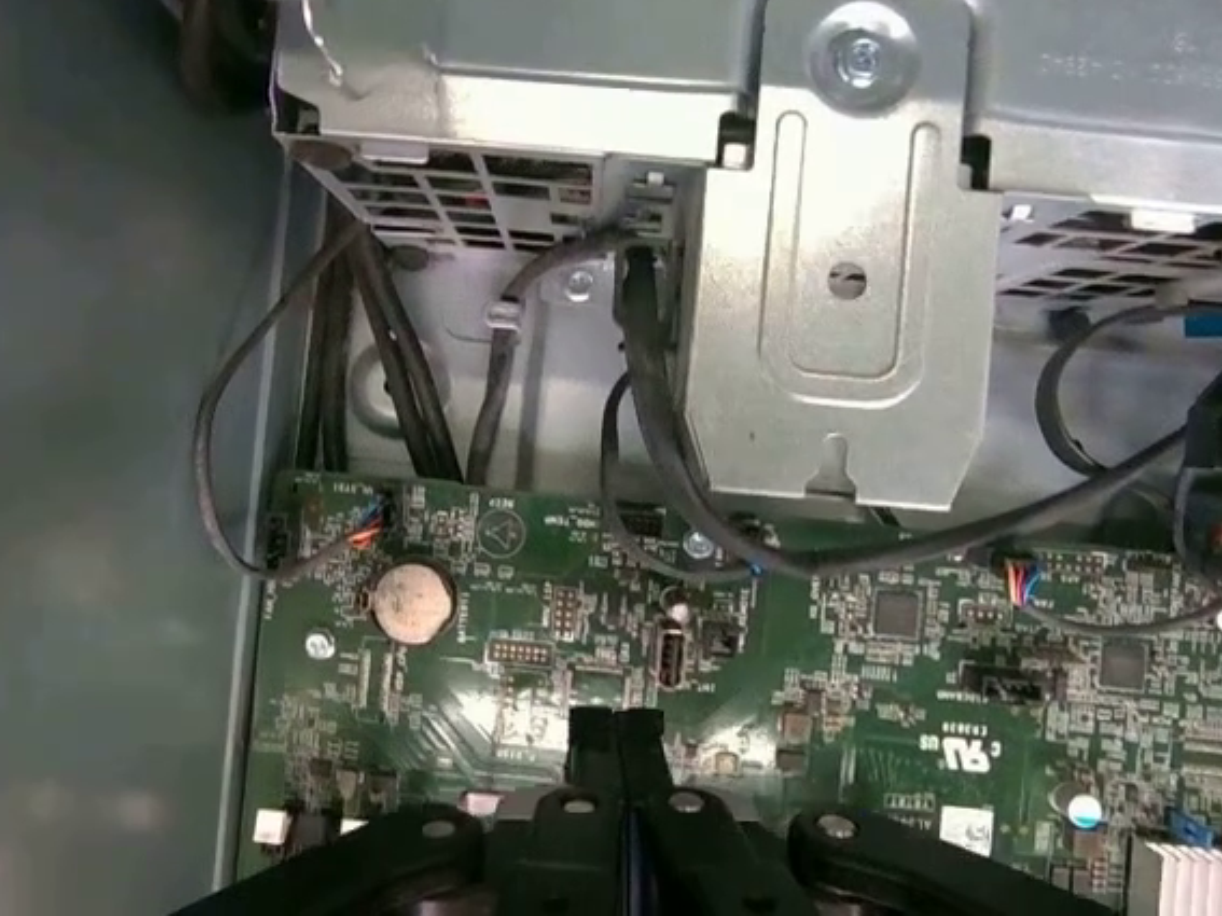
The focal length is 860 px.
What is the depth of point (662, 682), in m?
0.206
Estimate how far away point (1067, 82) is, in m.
0.138
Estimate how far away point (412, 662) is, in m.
0.219
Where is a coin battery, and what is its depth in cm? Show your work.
Pixel: (414, 593)
Endpoints: (383, 631), (443, 572)
Size in the image = √((443 − 383)² + (631 − 572)²) = 84 px
Real size ≈ 2.1 cm
Distance from the camera = focal length × real size ÷ size in the image = 860 × 2.1 ÷ 84 = 21.5 cm
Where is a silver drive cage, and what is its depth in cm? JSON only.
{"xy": [841, 203], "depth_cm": 13.8}
